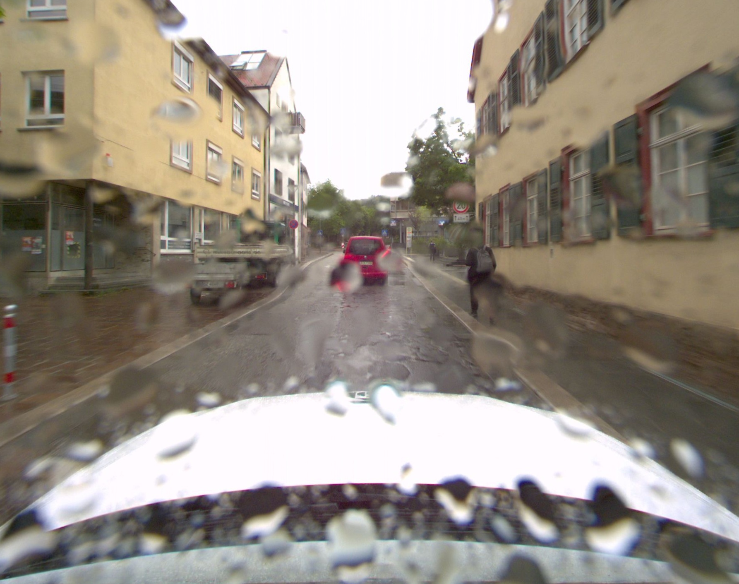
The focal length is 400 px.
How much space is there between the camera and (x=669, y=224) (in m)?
4.76

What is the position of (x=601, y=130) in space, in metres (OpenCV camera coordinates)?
(3.42, -2.37, 5.78)

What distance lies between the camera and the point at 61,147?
1111 centimetres

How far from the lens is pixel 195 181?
678 inches

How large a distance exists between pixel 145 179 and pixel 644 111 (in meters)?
14.5

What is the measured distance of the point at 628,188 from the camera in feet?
17.1

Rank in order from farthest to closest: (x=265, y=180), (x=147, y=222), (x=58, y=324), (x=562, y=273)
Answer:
(x=265, y=180)
(x=147, y=222)
(x=562, y=273)
(x=58, y=324)

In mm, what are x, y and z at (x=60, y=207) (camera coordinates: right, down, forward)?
(-9627, -2605, 11974)

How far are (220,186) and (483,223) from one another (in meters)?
13.5

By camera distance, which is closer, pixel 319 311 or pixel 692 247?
pixel 692 247

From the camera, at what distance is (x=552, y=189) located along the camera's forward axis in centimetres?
744

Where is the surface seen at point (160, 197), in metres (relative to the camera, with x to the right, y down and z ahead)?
(-8.02, -3.57, 14.79)

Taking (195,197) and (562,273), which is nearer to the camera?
(562,273)

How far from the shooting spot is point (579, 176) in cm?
679

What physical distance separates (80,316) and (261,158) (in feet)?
78.5

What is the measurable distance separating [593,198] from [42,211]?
17.6m

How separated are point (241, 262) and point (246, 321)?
3871mm

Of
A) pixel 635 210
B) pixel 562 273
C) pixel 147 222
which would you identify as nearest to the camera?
pixel 635 210

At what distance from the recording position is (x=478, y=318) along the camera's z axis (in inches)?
332

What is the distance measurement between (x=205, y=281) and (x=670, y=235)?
8.62 metres

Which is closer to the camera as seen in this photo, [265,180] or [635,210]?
[635,210]

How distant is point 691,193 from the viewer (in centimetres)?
438

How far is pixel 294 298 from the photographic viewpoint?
37.0ft
